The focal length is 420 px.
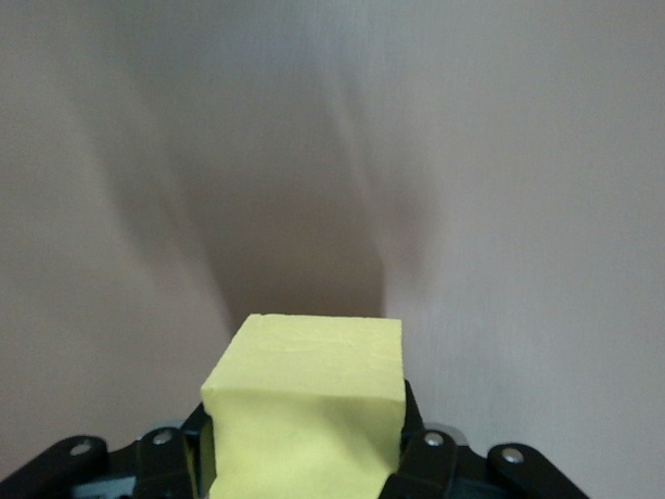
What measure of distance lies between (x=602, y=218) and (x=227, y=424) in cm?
17.0

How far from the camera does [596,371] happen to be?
0.636ft

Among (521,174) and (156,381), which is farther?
(156,381)

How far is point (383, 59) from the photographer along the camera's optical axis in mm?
172

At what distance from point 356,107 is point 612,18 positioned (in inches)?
4.11

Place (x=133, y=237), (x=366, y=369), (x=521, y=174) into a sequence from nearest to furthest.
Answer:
1. (x=366, y=369)
2. (x=521, y=174)
3. (x=133, y=237)

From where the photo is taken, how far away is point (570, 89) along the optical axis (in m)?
0.168

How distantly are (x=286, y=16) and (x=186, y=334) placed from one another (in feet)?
0.501

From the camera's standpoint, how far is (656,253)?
179mm

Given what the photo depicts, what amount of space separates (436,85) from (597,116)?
0.067 metres

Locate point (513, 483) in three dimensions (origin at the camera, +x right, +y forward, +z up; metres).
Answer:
(0.042, 0.095, -0.054)

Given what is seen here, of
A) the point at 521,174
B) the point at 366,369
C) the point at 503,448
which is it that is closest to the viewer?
the point at 503,448

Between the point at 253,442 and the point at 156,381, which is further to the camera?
the point at 156,381

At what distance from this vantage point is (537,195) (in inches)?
7.04

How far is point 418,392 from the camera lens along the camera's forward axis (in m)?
0.205

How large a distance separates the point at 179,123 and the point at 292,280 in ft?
0.283

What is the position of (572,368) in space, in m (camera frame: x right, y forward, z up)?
(0.113, 0.195, -0.056)

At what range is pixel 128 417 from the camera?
0.734 feet

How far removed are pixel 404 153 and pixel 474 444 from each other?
148mm

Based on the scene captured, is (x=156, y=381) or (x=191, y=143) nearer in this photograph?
(x=191, y=143)

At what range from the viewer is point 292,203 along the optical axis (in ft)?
0.623

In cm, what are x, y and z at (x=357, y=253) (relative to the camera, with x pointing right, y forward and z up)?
(1.1, 19.2, -0.2)

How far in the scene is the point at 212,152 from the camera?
0.617ft
